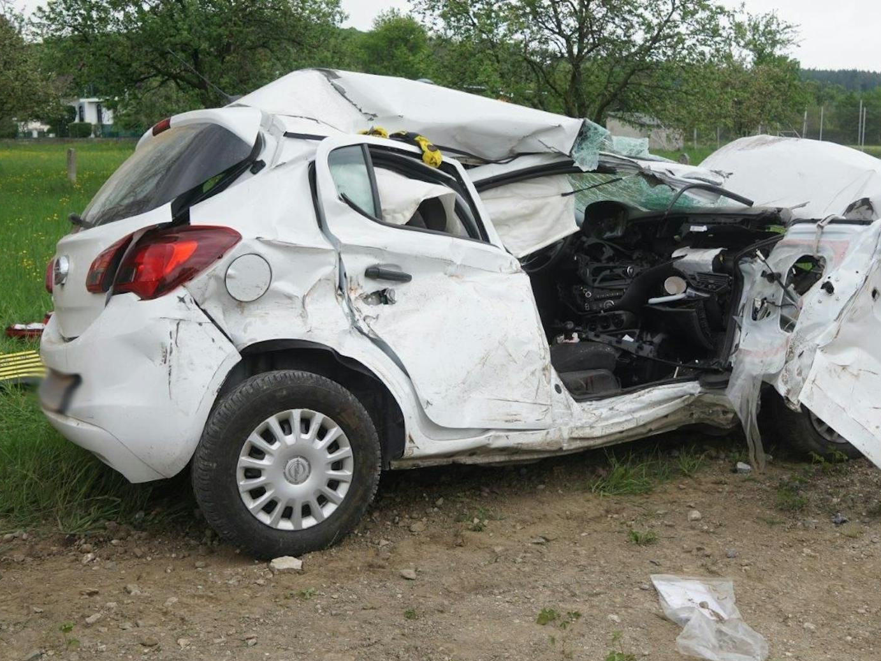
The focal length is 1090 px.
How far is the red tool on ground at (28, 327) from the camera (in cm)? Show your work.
Edge pixels: (5, 332), (50, 317)
True span ≈ 32.6 cm
Apparent span = √((50 - 5)² + (332 - 317)²) = 47 px
Distance from the camera = focal length × true span / apparent span = 1090 × 32.6 / 47 = 756.0 cm
